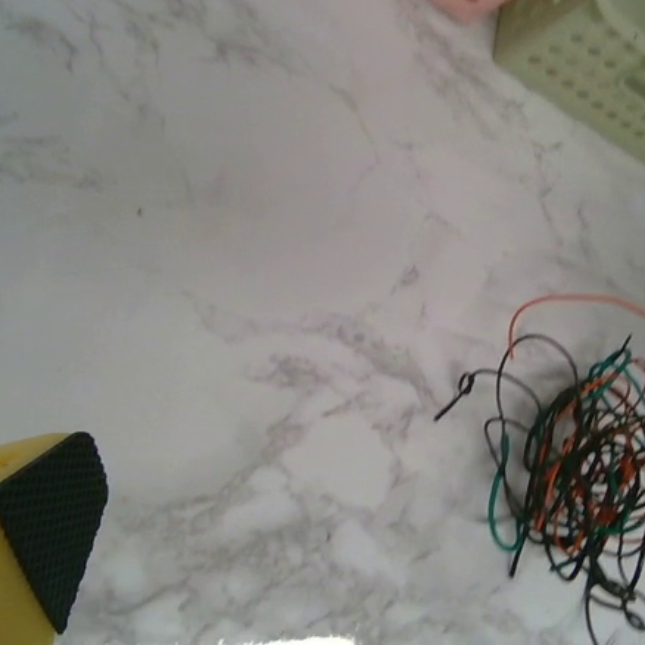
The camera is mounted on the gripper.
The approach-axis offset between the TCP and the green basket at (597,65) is eleven inches.
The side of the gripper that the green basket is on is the right.
